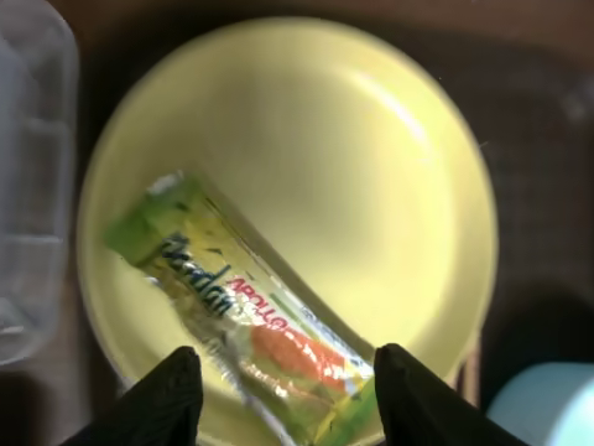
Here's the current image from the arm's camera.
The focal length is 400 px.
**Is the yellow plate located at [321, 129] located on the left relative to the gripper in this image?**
No

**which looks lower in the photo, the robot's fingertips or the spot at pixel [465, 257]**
The robot's fingertips

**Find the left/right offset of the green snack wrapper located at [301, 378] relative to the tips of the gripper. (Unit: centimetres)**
0.9 cm right

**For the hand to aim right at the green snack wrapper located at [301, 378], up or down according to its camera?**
Down

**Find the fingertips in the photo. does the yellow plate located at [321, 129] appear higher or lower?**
Higher

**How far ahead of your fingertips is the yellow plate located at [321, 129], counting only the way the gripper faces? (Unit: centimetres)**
12.1 cm

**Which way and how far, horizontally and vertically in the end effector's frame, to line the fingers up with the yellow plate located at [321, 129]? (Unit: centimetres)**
1.8 cm right; 2.8 cm up

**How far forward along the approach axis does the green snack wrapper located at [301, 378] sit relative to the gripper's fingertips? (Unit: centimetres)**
5.8 cm

